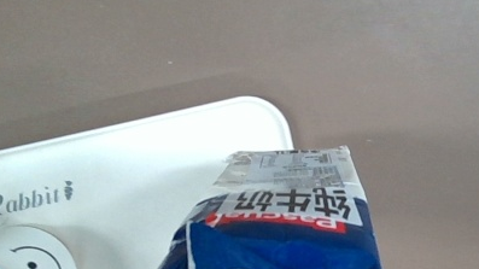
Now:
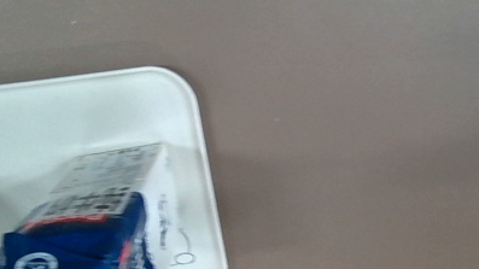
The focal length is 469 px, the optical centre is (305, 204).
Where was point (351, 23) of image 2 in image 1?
[440, 35]
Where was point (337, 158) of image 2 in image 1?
[434, 176]
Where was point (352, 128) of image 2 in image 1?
[448, 142]
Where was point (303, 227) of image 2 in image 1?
[402, 252]
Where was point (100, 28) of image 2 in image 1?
[195, 64]
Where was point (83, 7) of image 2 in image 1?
[179, 47]
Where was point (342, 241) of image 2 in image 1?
[444, 265]
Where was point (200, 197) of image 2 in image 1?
hidden
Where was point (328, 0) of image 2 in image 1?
[415, 14]
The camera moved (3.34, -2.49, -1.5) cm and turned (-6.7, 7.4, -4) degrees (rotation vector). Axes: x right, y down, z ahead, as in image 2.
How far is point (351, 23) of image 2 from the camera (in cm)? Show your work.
Same point in image 1: (440, 35)
Lens distortion: small
With the camera's turn undone = (440, 35) rotated by (6.7, -7.4, 4) degrees = (395, -16)
Parallax in x = 395 - 351 = 44 px
Pixels from centre = 395 - 305 = 90 px
Depth = (focal length * move right - pixels from centre * move ahead) / parallax = (469 * 3.34 - 90 * (-1.5)) / 44 = (1566.46 - (-135)) / 44 = 1701.46 / 44 = 38.7 cm
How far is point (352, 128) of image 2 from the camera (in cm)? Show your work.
Same point in image 1: (448, 142)
Lens distortion: small
With the camera's turn undone = (448, 142) rotated by (6.7, -7.4, 4) degrees = (392, 96)
Parallax in x = 392 - 352 = 40 px
Pixels from centre = 392 - 305 = 87 px
Depth = (focal length * move right - pixels from centre * move ahead) / parallax = (469 * 3.34 - 87 * (-1.5)) / 40 = (1566.46 - (-130.5)) / 40 = 1696.96 / 40 = 42.4 cm
